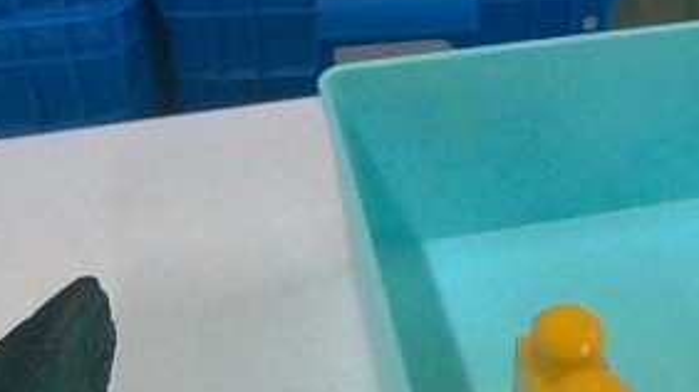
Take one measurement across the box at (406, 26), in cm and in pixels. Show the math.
True size ≈ 29.5 cm
Edges: (168, 43), (608, 12)
Size in pixels = sqrt((608 - 168)^2 + (43 - 12)^2) = 441 px
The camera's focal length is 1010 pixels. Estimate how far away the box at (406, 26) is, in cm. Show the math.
Depth = focal length * true size / size in pixels = 1010 * 29.5 / 441 = 67.6 cm
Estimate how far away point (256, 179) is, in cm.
52.9
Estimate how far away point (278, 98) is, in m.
0.679
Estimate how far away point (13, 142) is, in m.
0.556
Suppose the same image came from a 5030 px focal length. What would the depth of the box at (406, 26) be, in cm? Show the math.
Depth = focal length * true size / size in pixels = 5030 * 29.5 / 441 = 336.5 cm
